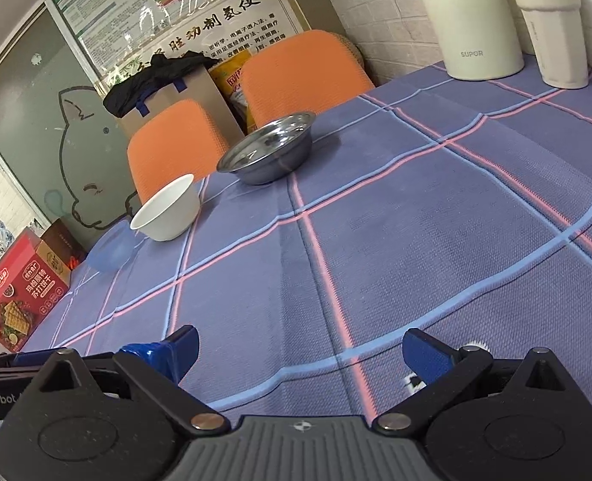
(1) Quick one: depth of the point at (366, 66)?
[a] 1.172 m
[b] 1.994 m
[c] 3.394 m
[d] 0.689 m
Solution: [a]
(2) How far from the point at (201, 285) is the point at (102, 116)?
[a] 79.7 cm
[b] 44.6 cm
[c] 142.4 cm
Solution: [c]
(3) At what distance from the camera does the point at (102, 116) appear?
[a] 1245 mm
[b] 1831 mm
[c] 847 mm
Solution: [a]
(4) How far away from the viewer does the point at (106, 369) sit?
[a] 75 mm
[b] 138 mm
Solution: [a]
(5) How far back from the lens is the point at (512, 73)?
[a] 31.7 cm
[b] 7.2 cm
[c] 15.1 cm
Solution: [a]
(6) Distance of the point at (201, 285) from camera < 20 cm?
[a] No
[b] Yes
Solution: [a]
